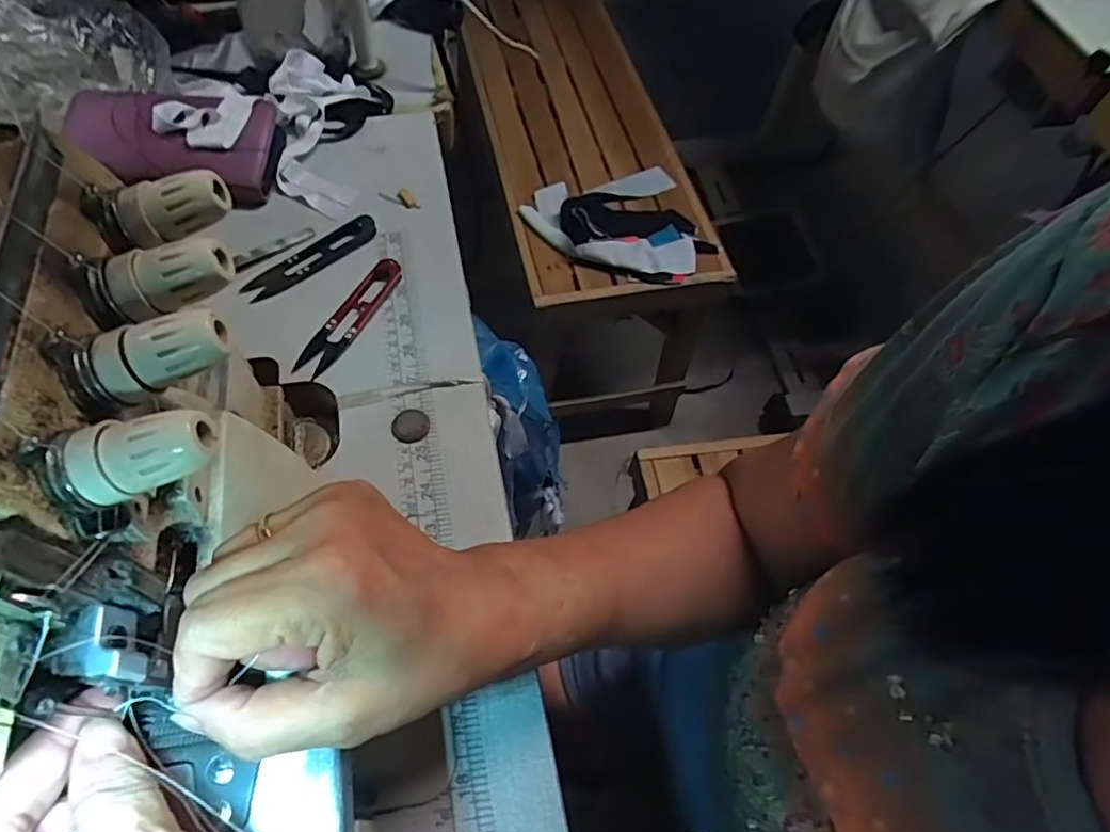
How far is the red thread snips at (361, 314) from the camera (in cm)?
41.2
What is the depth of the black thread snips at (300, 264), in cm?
43.5
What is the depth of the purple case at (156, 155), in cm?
46.8
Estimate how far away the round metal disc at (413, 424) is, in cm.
37.5
